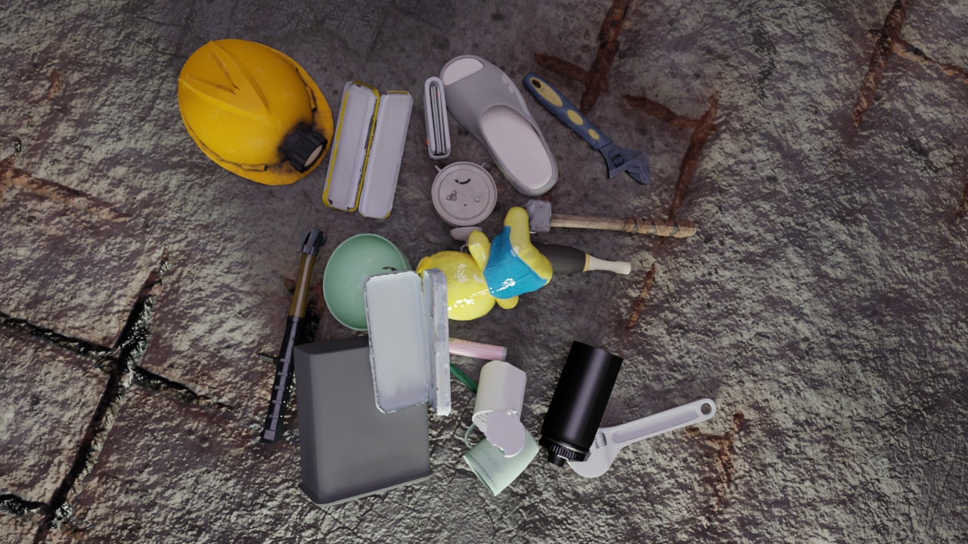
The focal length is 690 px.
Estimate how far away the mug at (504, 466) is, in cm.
112.5
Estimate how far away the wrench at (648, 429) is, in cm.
117.8
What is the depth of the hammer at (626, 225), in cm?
113.6
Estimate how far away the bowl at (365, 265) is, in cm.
108.8
